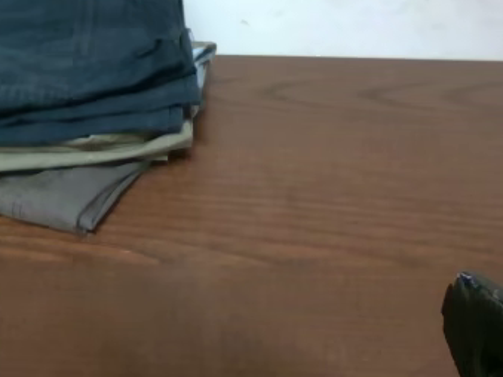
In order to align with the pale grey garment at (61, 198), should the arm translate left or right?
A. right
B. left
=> B.
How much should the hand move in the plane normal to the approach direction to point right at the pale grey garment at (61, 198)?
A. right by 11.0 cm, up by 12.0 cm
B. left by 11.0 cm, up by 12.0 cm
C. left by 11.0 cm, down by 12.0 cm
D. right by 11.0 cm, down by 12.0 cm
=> C.
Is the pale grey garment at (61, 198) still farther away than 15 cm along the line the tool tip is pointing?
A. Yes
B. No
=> A.
